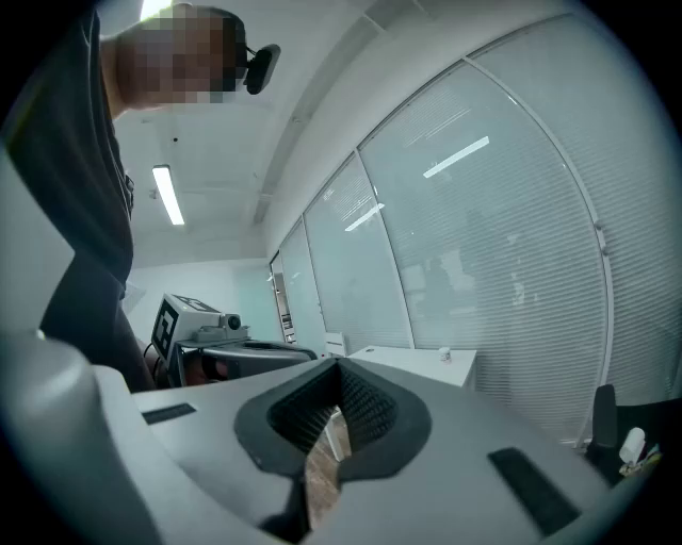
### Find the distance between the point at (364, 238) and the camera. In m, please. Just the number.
1.20

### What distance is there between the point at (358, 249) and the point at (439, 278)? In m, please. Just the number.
0.65

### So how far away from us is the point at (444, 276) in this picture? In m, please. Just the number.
0.78

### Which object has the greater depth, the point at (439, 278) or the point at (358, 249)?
point at (358, 249)

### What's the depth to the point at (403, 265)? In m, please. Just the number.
0.97

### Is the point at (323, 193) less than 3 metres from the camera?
yes

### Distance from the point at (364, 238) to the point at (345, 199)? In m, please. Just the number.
0.43

